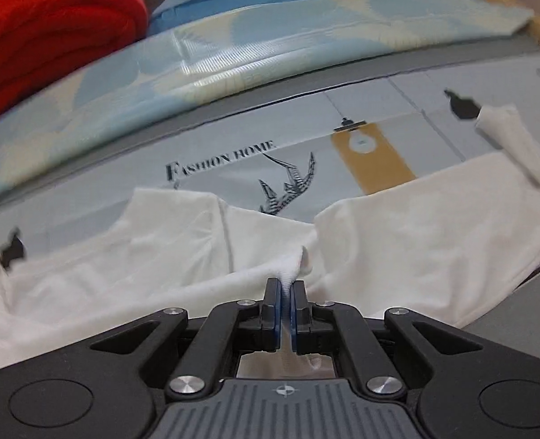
### Compared with the spot at pixel x=68, y=62, is the spot at pixel x=387, y=256 closer to the camera? (Y/N)
Y

### Please determine how far apart the spot at pixel x=331, y=67 and the spot at pixel x=455, y=230 are. Tell me briefly.
approx 29.5 centimetres

### Could you estimate how far the spot at pixel x=538, y=26 is from the camera? Tell me briefly.
44.5 centimetres or so.

